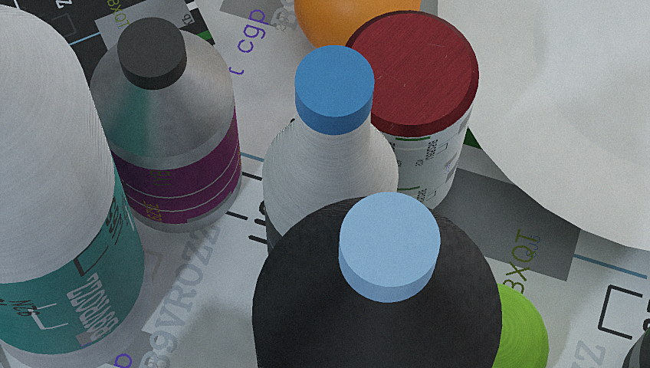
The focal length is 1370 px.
The can near (420, 96) has a depth from the camera of 25 inches.
Along the depth axis, pixel (457, 56) lies beyond pixel (327, 104) by 5 inches.
The range from the camera to the bottle near (376, 291) is 16 inches.
Between pixel (334, 212) and pixel (585, 206), the one that lies farther from the camera is pixel (585, 206).
The camera's distance to pixel (482, 12) comes out to 30 inches.
In camera coordinates, pixel (582, 51) has a depth of 31 inches.
In this image, the depth of pixel (591, 338) is roughly 28 inches.
